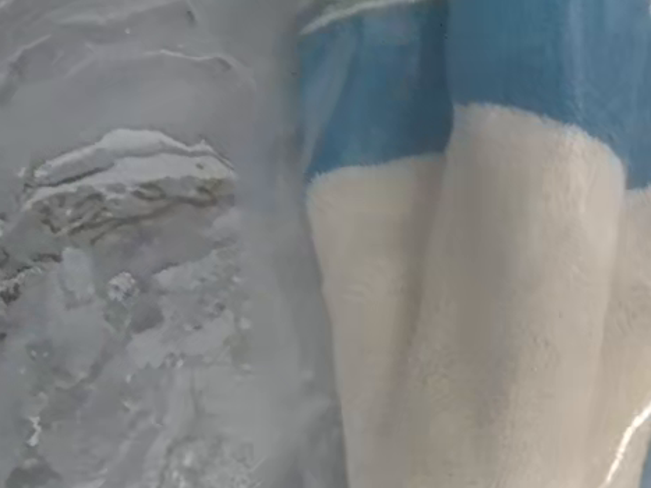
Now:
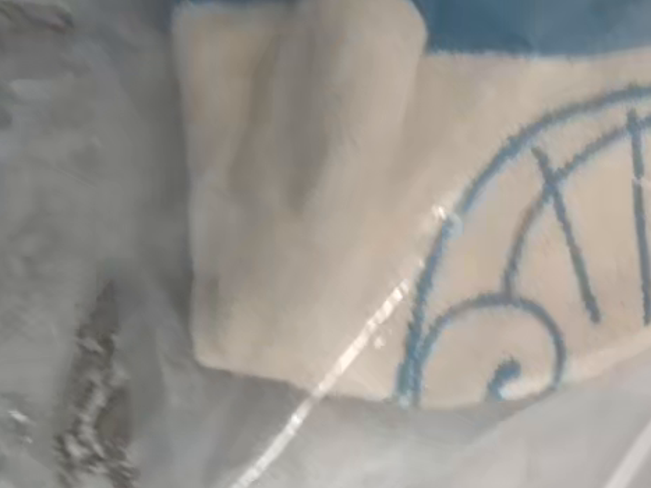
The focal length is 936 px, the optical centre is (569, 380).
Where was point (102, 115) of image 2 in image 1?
[251, 292]
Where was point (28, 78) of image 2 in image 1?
[174, 266]
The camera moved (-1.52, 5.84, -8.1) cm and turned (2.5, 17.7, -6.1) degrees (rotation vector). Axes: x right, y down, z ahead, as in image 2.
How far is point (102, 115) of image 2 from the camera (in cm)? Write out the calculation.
In image 1: (251, 292)
Lens distortion: small, but non-square pixels can throw off triangulation
Estimated depth ≈ 32.9 cm
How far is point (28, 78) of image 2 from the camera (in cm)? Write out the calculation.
In image 1: (174, 266)
Lens distortion: small, but non-square pixels can throw off triangulation
Estimated depth ≈ 32.4 cm
